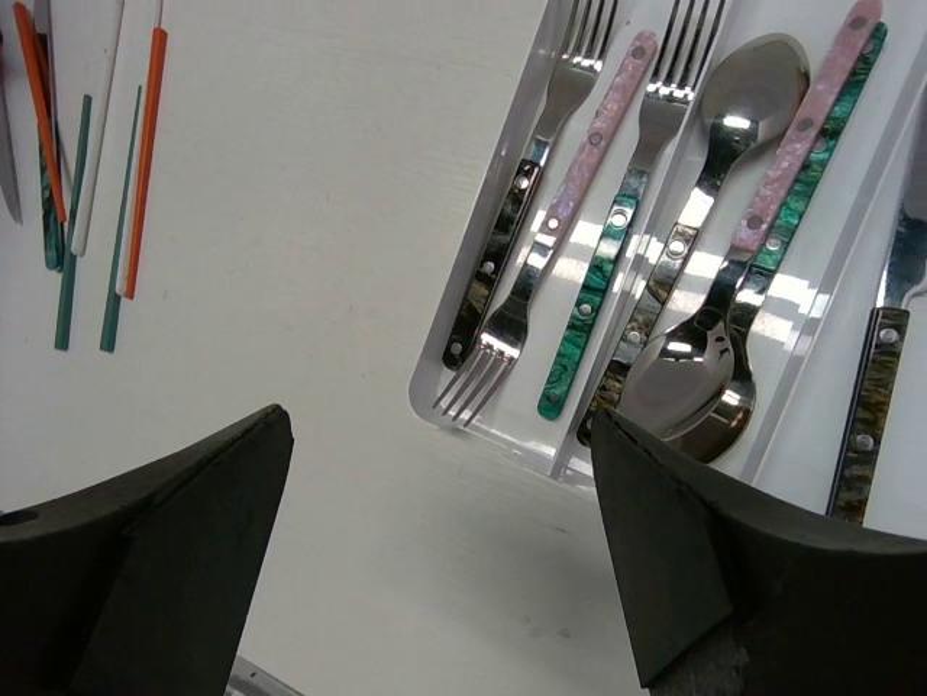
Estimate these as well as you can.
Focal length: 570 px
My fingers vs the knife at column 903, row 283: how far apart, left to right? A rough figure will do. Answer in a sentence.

The horizontal offset in the image from the tool tip to the knife at column 903, row 283 is 0.19 m right.

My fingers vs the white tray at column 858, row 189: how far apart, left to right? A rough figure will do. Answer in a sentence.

The horizontal offset in the image from the tool tip to the white tray at column 858, row 189 is 0.18 m right.

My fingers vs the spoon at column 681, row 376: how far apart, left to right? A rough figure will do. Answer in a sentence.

The horizontal offset in the image from the tool tip to the spoon at column 681, row 376 is 0.10 m right.

